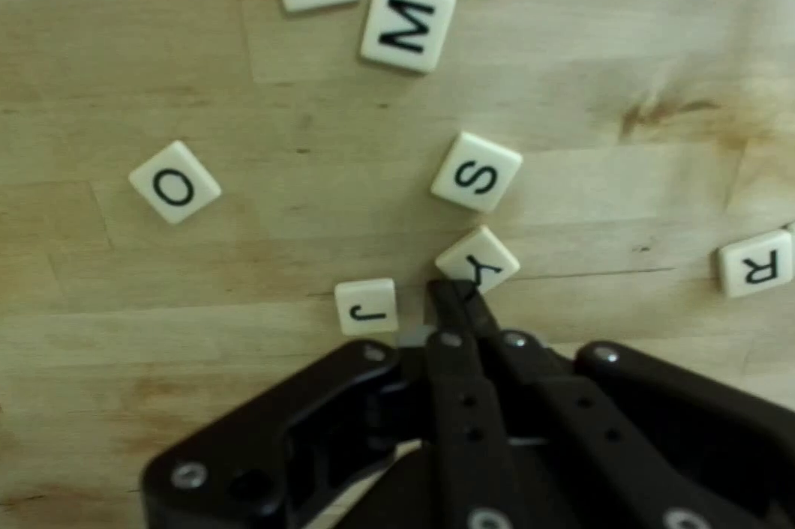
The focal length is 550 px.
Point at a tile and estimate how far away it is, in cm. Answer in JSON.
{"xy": [409, 16], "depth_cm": 12.9}
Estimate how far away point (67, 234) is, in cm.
16.7
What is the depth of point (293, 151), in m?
0.15
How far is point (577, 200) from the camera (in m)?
0.16
